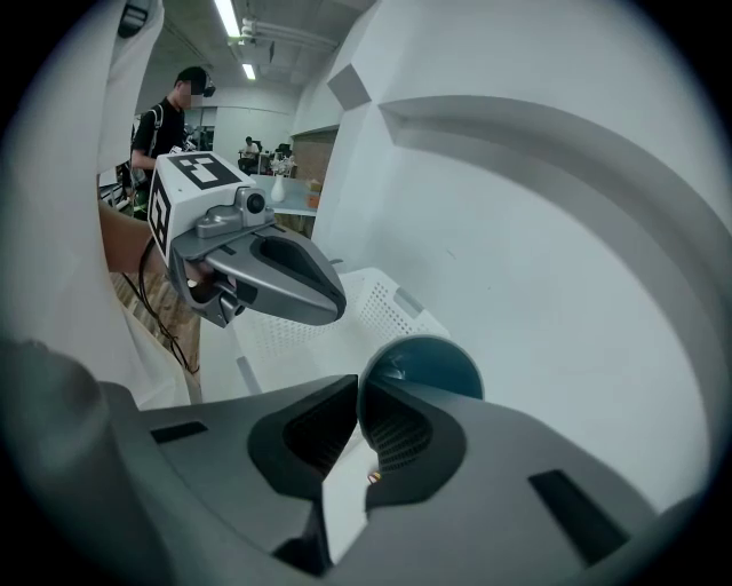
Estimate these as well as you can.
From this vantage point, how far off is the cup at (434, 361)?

Around 0.122 meters

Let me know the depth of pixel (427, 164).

Around 0.590 meters

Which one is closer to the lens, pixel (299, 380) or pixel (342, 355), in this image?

Pixel (299, 380)

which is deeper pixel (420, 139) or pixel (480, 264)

Pixel (420, 139)

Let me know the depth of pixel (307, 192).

Around 1.633 meters

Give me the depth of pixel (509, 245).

Around 0.378 meters

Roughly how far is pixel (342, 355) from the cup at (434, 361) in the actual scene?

Around 0.372 meters

